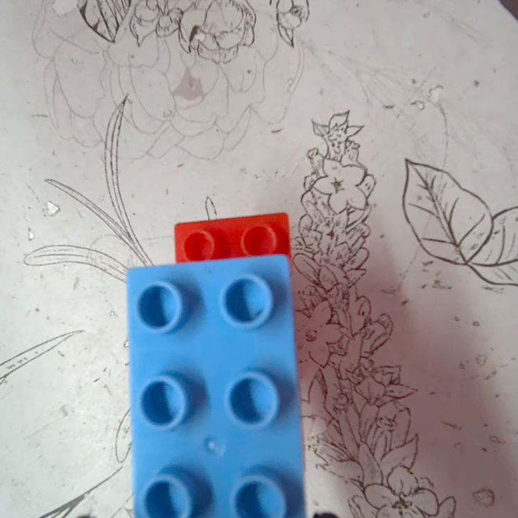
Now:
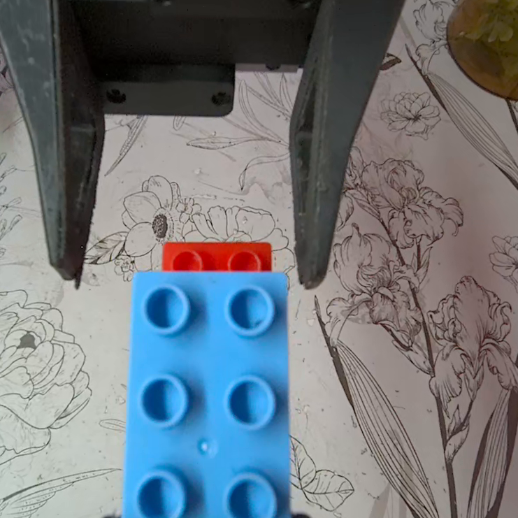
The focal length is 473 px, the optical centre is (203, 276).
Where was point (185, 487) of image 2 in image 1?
moved
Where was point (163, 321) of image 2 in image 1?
moved
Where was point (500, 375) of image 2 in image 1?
out of view
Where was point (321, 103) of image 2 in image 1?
moved
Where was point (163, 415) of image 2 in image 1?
moved
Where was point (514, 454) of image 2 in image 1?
out of view
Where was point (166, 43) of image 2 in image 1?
out of view
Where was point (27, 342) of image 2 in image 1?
out of view
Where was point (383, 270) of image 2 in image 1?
out of view
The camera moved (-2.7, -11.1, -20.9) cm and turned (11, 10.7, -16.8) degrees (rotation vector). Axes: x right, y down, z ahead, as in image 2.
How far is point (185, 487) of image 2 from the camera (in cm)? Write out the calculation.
In image 1: it moved, so can't triangulate
Depth by eye: about 8.5 cm
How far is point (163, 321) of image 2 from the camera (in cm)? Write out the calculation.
In image 1: it moved, so can't triangulate
Depth by eye: about 9.1 cm
